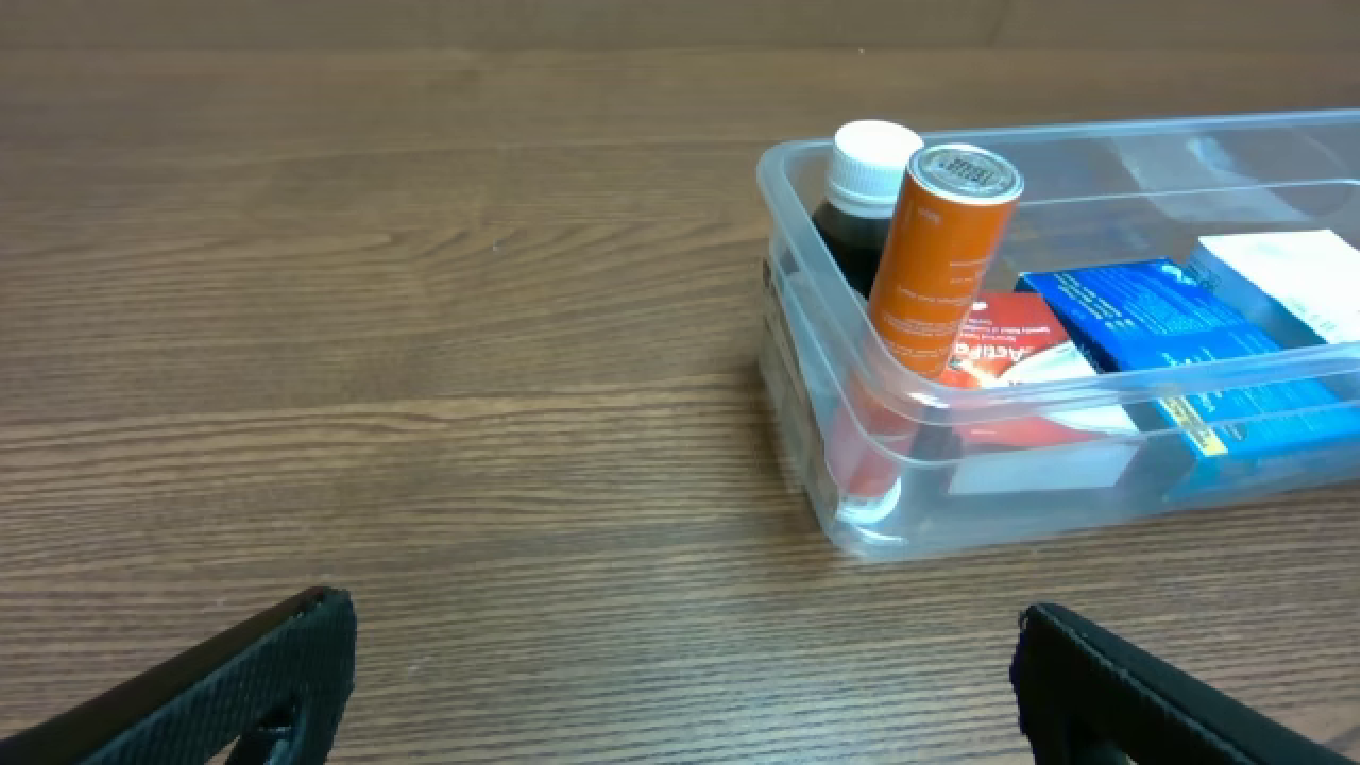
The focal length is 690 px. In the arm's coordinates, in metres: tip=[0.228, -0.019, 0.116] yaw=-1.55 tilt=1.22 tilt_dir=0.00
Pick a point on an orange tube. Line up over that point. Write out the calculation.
Orange tube: pixel (936, 266)
Spot straight below the gripper: below the image
Error right in the image ≈ 0.065 m
Error up in the image ≈ 0.102 m
Image right, in the arm's axes = (cos(yaw), sin(yaw)) = (cos(-1.55), sin(-1.55)) = (0.021, -1.000)
Image up, in the arm's axes = (-sin(yaw), cos(yaw)) = (1.000, 0.021)
Move = error right × image right + error up × image up = 0.065 × (0.021, -1.000) + 0.102 × (1.000, 0.021) = (0.103, -0.063) m
New position = tip + move = (0.228, -0.019) + (0.103, -0.063) = (0.331, -0.082) m
Length of the move = √(0.103² + (-0.063)²) = 0.121 m
Lined up already (within 0.02 m)? 0.121 ≥ 0.02, so no
